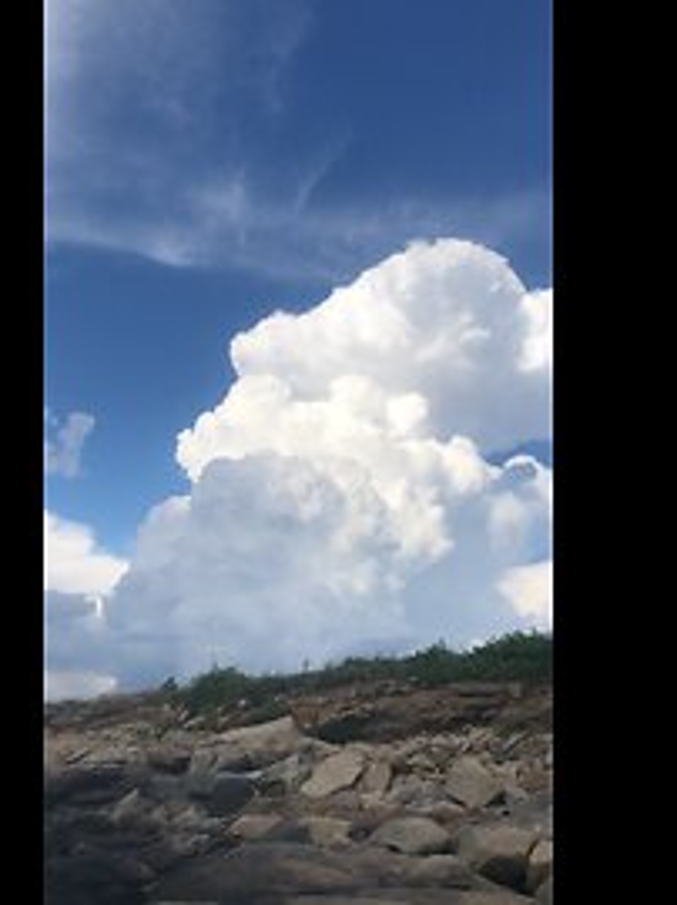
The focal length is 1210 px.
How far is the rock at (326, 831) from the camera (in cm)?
548.0
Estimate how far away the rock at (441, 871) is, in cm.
448.2
